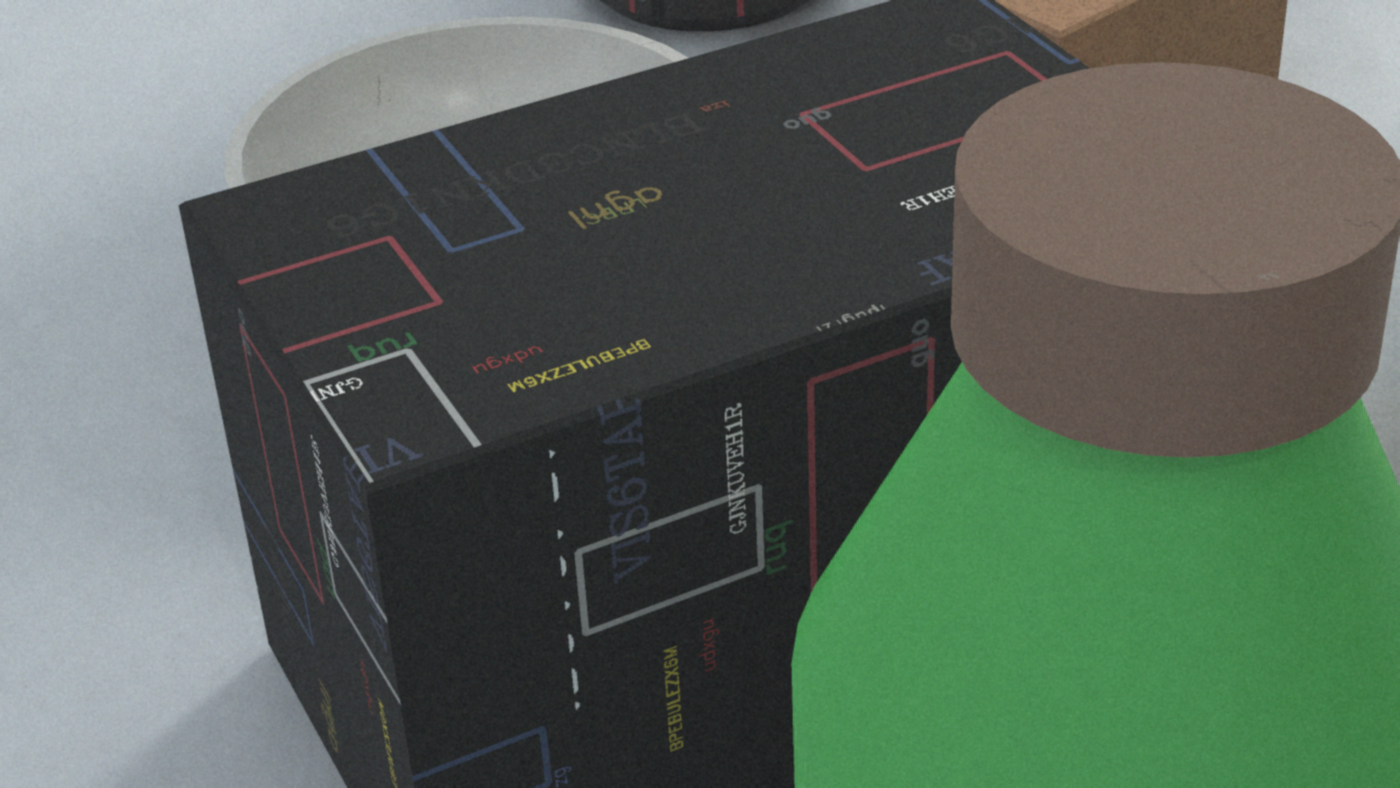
(1) In this picture, how far from the camera is the box at 594,396 (mm)? Roughly is fine. Digits only.
Solution: 262
(2) The spot at 649,777 is how far from the camera (mm)? Roughly is fine. Digits only.
Solution: 296
(3) which is nearer, the spot at 1044,498 or the spot at 517,637
Solution: spot at 1044,498
(4) is the spot at 1381,721 nearer to camera compared to the spot at 204,274
Solution: yes
(5) the camera and the spot at 1203,316 less than 200 millimetres apart?
Solution: yes
(6) Guess how far the spot at 1168,670 is from the lens. (Unit: mm) Roughly is fine. Digits only.
Solution: 160
